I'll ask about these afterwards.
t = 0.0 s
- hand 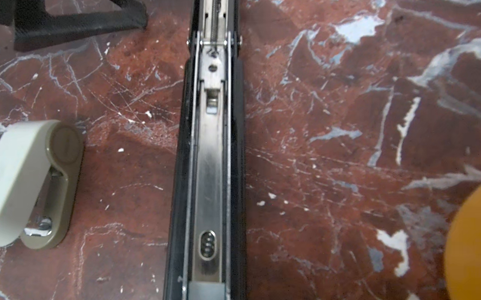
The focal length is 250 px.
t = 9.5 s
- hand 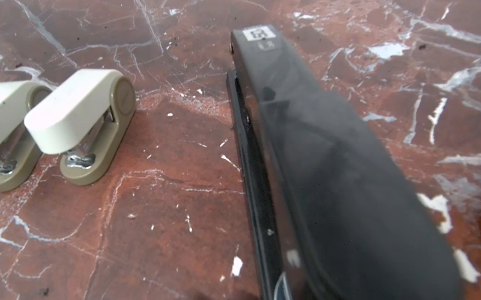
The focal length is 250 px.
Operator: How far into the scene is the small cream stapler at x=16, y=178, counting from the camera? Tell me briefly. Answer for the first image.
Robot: 102 millimetres.
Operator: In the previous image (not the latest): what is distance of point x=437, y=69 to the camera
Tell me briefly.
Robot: Around 136 millimetres.
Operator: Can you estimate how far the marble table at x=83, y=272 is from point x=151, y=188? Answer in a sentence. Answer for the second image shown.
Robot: It comes to 49 millimetres.
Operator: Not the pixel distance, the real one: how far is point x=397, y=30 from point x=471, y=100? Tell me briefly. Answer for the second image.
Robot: Somewhere around 65 millimetres.
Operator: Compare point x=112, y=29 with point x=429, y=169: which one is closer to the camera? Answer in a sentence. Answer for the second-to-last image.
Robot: Point x=429, y=169 is closer to the camera.
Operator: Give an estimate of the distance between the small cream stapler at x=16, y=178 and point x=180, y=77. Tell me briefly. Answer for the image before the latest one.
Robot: 98 millimetres
